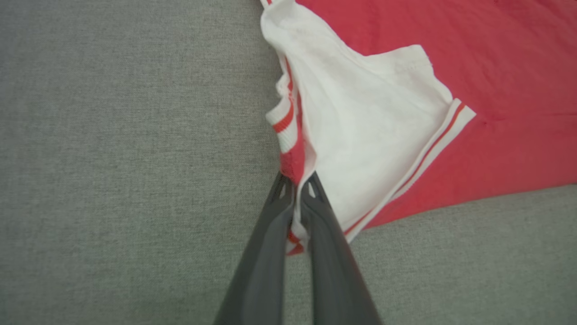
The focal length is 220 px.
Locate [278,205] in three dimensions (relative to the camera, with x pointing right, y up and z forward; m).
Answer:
(-0.003, -0.018, 0.079)

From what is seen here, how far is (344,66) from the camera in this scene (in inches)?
5.68

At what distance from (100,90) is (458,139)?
24.4cm

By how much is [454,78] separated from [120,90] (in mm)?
243

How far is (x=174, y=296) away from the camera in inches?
4.44

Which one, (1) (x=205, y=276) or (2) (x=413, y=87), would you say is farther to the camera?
(2) (x=413, y=87)

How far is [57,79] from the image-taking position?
135mm

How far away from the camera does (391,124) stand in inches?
5.60

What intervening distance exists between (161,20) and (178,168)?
0.371ft

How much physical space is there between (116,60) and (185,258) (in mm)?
136

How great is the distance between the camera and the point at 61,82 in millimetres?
134

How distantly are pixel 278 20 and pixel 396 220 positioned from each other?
0.149m

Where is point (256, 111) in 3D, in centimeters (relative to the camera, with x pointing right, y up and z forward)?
(-2.0, 2.8, 14.3)

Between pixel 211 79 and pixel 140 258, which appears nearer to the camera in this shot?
pixel 140 258

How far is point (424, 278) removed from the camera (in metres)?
0.132

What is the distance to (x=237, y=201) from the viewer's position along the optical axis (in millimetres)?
128

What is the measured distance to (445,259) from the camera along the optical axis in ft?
0.447

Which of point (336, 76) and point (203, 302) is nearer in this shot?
point (203, 302)

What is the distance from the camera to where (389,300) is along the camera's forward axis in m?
0.127

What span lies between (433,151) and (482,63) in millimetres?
112

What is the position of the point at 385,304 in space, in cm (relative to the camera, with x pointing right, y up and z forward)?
(5.8, -8.8, 12.6)
